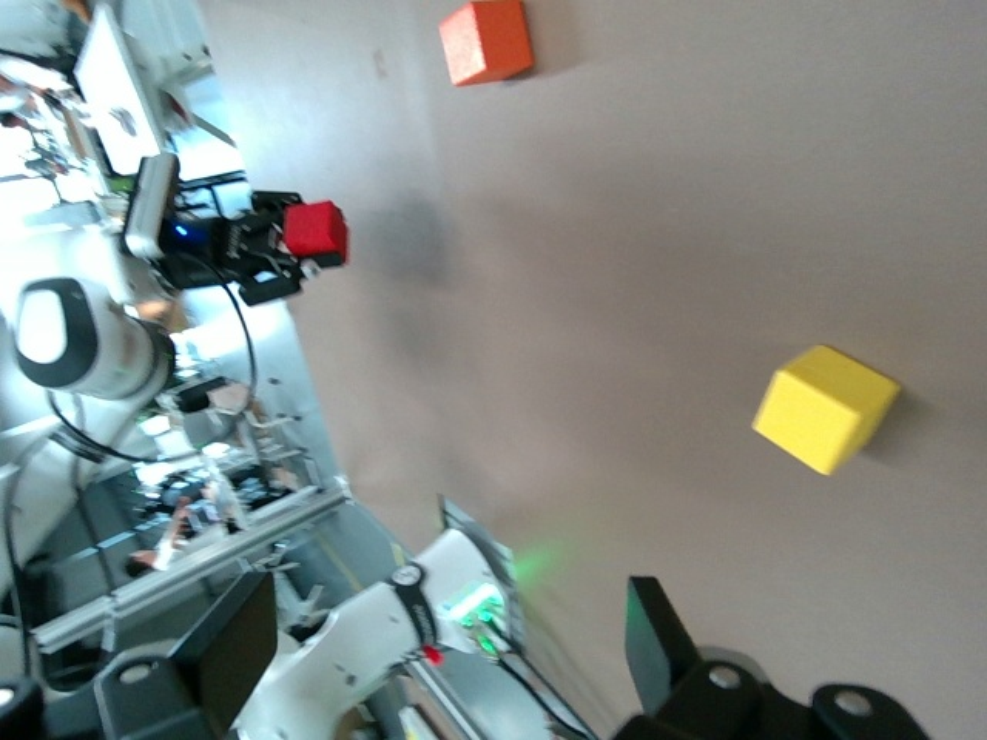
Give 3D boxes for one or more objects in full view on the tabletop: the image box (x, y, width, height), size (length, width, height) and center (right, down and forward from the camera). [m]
yellow cube: [753, 345, 148, 130]; [0.053, 0.043, 0.056]; [0.196, 0.020, 0.342] m

